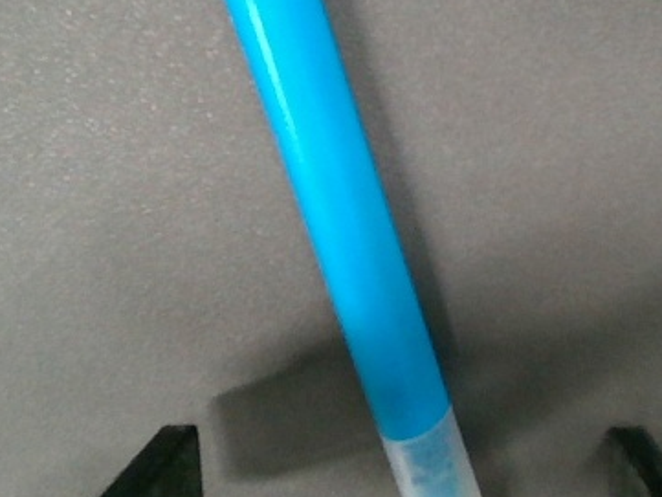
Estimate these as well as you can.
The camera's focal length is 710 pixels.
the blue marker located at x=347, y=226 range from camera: 124 millimetres
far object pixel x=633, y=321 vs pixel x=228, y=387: pixel x=228, y=387
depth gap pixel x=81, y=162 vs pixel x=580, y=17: 35 millimetres
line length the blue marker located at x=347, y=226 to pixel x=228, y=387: 54 millimetres
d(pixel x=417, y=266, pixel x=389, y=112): 30 millimetres
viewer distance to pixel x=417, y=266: 138 millimetres
